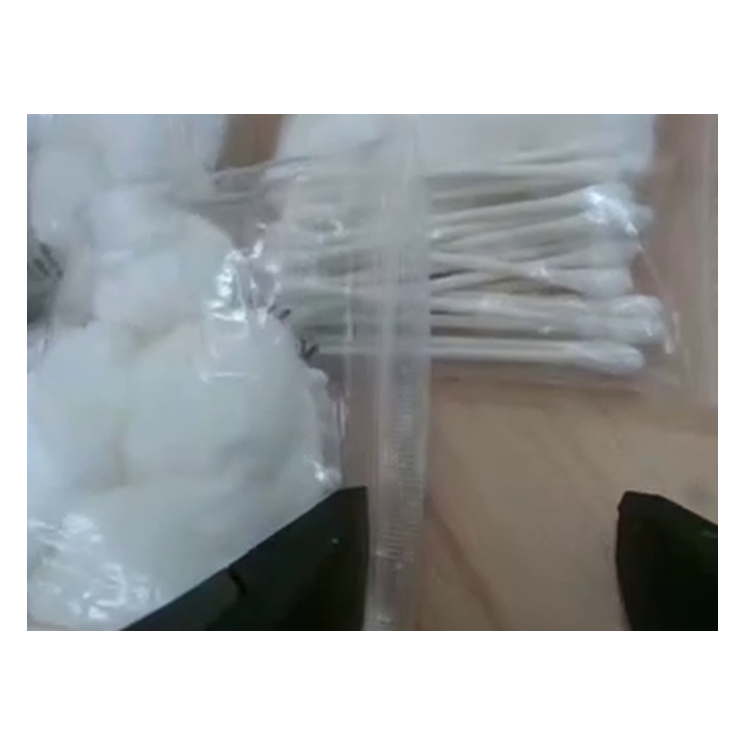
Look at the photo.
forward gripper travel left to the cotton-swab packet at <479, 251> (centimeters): 3.2
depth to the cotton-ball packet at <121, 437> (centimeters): 10.9
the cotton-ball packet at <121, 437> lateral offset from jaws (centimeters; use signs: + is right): -6.1
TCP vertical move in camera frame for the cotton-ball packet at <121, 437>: up
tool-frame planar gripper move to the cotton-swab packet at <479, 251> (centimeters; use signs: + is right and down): (-0.2, -3.7)
